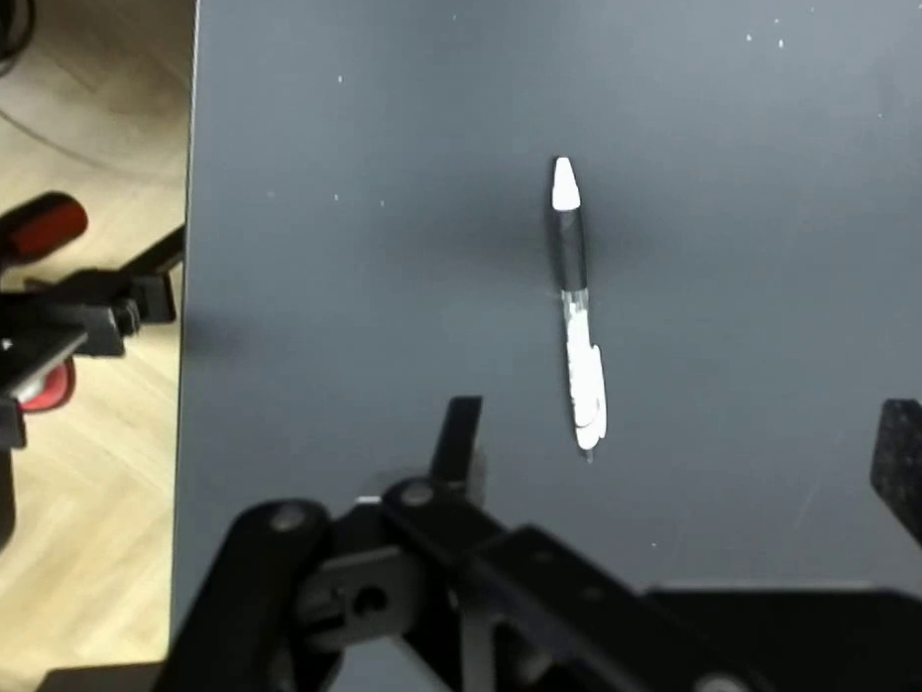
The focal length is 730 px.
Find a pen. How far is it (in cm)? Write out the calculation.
Location: (586, 376)
Edges: (562, 156), (593, 447)
Size in the image = √((593 − 562)² + (447 − 156)²) = 293 px
Real size ≈ 13.3 cm
Depth = focal length × real size ÷ size in the image = 730 × 13.3 ÷ 293 = 33.1 cm
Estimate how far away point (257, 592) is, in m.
0.092
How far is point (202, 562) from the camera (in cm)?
34.8
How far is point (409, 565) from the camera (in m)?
0.109
